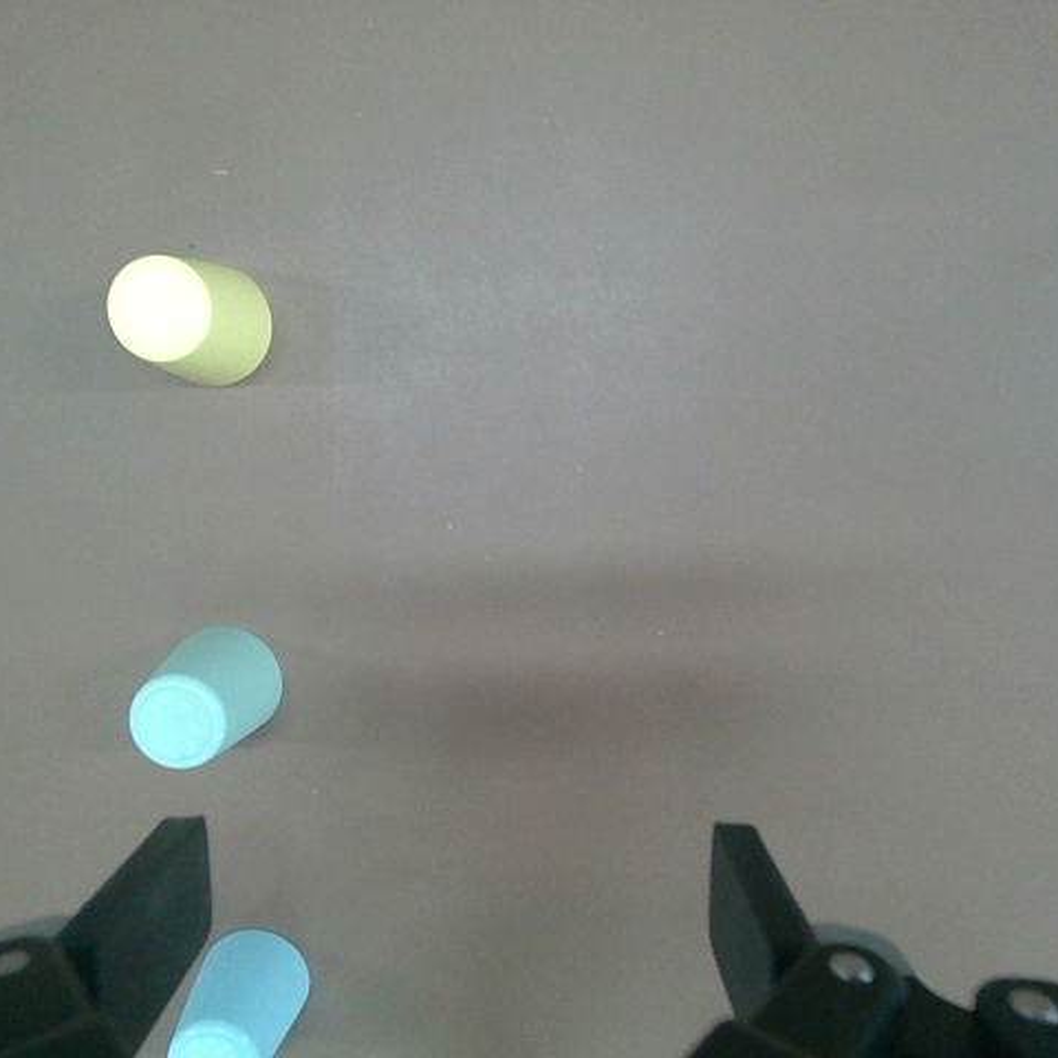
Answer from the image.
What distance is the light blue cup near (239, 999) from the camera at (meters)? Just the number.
0.533

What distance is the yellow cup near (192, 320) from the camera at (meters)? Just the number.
0.454

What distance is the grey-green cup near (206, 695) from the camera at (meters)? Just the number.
0.487

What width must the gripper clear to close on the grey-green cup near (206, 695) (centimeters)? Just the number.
6.7

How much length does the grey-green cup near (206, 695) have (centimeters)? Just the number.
9.8

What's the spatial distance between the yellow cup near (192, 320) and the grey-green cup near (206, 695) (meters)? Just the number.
0.209

